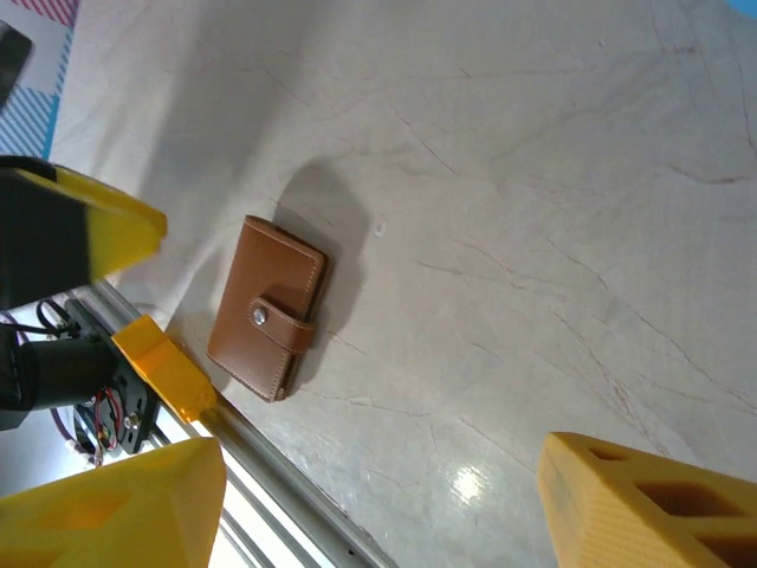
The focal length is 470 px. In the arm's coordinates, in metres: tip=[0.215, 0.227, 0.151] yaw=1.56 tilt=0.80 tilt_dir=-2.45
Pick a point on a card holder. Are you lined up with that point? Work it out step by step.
Card holder: pixel (271, 308)
Going straight down, the gripper lands at: (553, 392)
Gap right in the image ≈ -0.161 m
Gap up in the image ≈ 0.045 m
Image right, in the arm's axes = (cos(yaw), sin(yaw)) = (cos(1.56), sin(1.56)) = (0.011, 1.000)
Image up, in the arm's axes = (-sin(yaw), cos(yaw)) = (-1.000, 0.011)
Move = gap right × image right + gap up × image up = -0.161 × (0.011, 1.000) + 0.045 × (-1.000, 0.011) = (-0.047, -0.161) m
Goal = tip + move = (0.215, 0.227) + (-0.047, -0.161) = (0.168, 0.066) m
Distance to move = √((-0.047)² + (-0.161)²) = 0.168 m
Lined up (within 0.02 m)? 0.168 ≥ 0.02, so no
